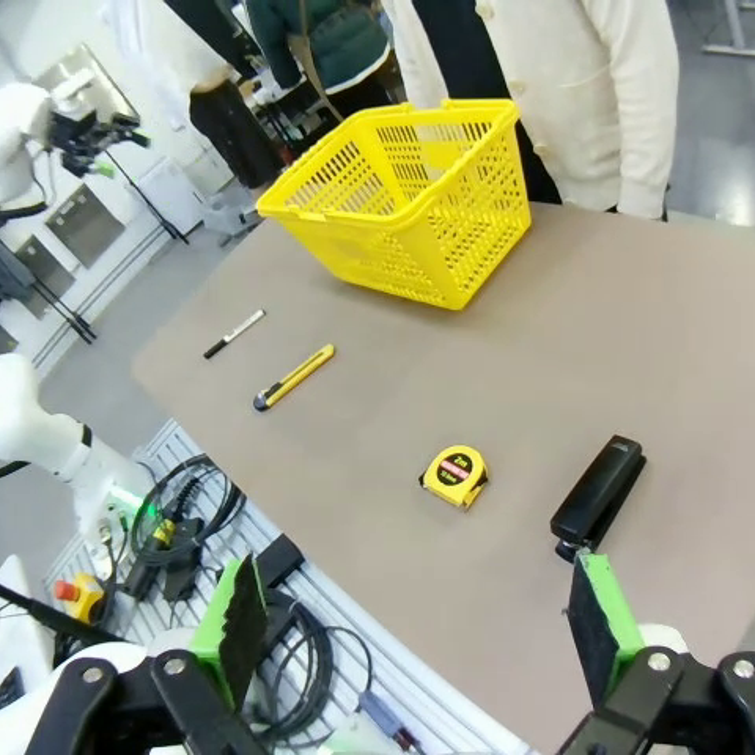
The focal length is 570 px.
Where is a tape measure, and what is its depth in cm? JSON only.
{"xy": [456, 478], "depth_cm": 56.5}
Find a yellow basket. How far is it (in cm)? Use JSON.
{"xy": [417, 220], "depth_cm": 60.0}
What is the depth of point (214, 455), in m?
0.809
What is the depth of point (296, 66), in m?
1.886
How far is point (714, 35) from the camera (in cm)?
270.5
